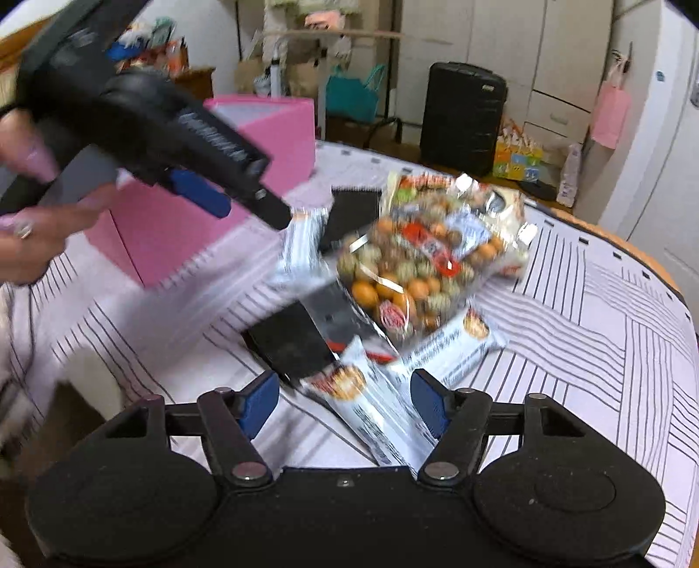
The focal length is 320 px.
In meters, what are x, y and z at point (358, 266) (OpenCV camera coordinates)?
(0.009, -0.026, 0.231)

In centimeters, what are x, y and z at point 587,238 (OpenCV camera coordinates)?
(32.9, -8.8, 34.6)

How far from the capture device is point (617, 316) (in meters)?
0.249

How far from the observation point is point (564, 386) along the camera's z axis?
8.02 inches

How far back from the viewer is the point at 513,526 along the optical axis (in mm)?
38

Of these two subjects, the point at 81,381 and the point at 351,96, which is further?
the point at 351,96

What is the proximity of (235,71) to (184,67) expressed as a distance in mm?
585

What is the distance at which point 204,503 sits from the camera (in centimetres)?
4.5

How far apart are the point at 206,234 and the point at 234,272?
60 mm

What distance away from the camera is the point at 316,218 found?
0.308m

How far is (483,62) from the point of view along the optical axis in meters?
1.141

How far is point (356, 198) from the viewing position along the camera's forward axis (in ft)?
1.143

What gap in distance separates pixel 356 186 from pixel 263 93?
1.495 m

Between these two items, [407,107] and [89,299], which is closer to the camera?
[89,299]

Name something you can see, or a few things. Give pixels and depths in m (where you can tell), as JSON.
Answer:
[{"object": "snack-ball bag", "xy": [415, 271], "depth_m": 0.231}, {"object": "pink box", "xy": [183, 231], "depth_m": 0.276}, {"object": "side table", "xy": [323, 39]}, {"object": "black packet", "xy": [292, 341], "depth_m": 0.212}, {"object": "black suitcase", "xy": [463, 113], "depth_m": 1.209}]

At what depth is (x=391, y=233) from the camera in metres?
0.247

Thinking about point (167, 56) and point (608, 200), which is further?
point (167, 56)

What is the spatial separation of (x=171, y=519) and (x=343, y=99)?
160.5cm
